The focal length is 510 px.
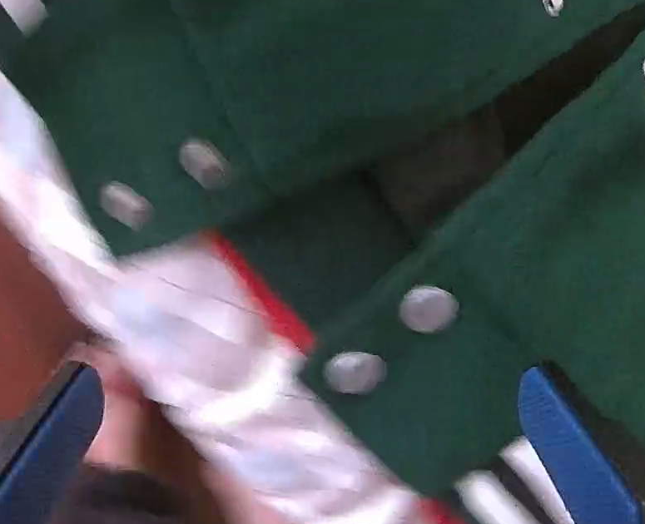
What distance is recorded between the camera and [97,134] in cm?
12.4

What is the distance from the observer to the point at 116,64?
117 millimetres

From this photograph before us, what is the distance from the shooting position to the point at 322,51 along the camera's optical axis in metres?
0.121

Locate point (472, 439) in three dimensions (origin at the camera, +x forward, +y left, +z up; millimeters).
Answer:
(166, -52, -63)

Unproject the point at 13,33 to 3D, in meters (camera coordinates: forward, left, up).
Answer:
(0.109, 0.083, 0.060)

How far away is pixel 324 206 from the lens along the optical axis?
0.141 meters

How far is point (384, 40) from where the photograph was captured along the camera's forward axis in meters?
0.123

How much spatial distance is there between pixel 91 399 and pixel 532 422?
0.319 ft

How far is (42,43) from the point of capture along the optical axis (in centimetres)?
11.2

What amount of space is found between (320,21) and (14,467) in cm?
11.9

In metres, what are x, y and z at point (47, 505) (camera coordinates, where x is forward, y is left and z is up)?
(0.078, 0.051, -0.047)

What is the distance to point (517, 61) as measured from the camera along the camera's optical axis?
0.135 meters

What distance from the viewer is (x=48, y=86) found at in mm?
118

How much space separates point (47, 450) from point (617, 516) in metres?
0.101

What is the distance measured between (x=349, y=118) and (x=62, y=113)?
0.256 ft

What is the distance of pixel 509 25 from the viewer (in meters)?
0.132
